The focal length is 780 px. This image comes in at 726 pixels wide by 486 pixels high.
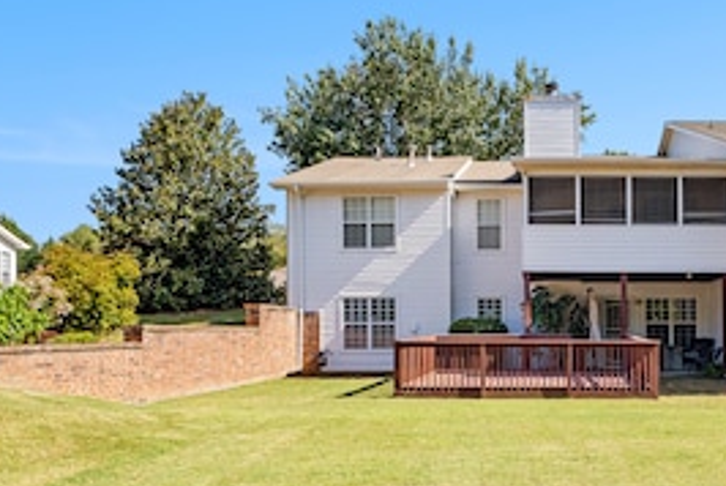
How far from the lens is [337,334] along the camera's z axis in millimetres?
22408

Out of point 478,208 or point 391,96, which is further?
point 391,96

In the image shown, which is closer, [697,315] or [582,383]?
[582,383]

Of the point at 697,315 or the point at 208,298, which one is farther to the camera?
the point at 208,298

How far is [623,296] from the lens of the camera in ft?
57.7

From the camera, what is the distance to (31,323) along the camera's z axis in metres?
15.3

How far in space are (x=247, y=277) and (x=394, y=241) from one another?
48.3 feet

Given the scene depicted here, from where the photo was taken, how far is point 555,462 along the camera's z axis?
7512 millimetres

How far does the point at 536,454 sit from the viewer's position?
8.01 metres

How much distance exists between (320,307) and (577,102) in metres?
9.32

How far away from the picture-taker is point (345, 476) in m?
7.25

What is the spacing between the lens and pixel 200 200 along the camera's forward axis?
117 feet

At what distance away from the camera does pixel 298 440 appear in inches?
376

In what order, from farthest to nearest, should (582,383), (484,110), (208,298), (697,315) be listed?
(484,110) → (208,298) → (697,315) → (582,383)

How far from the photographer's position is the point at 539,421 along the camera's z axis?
10.7 meters

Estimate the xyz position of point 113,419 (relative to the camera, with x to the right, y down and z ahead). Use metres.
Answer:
(-3.11, 2.30, 10.68)

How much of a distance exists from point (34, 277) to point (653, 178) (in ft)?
59.3

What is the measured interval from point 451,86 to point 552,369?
28608mm

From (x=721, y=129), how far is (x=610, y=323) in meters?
6.16

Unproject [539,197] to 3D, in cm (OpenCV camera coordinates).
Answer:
(441, -113, 1909)

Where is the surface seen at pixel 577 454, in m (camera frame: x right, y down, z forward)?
(2.29, 2.27, 7.92)

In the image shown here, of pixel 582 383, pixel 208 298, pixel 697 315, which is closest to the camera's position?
pixel 582 383

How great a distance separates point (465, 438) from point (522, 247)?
10.8 metres
